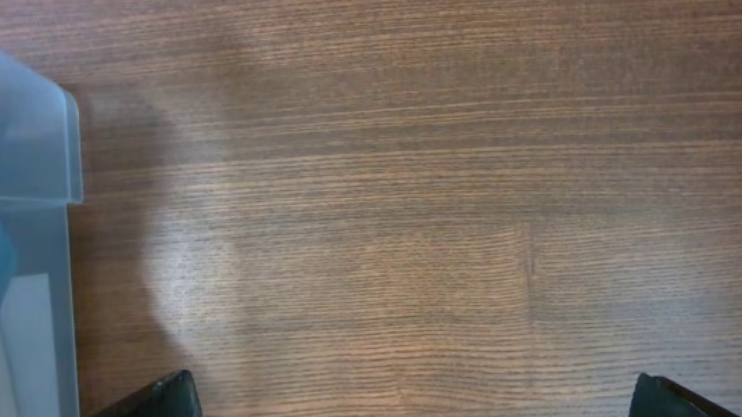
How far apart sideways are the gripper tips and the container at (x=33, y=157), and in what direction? left: 20.2 centimeters
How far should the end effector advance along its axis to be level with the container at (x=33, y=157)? around 15.0 centimeters
